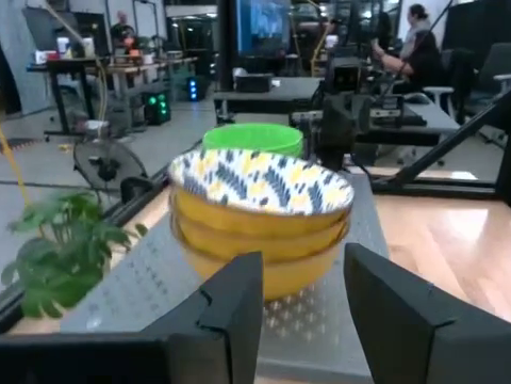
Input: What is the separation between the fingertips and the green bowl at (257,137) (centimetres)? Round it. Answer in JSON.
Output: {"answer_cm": 37}
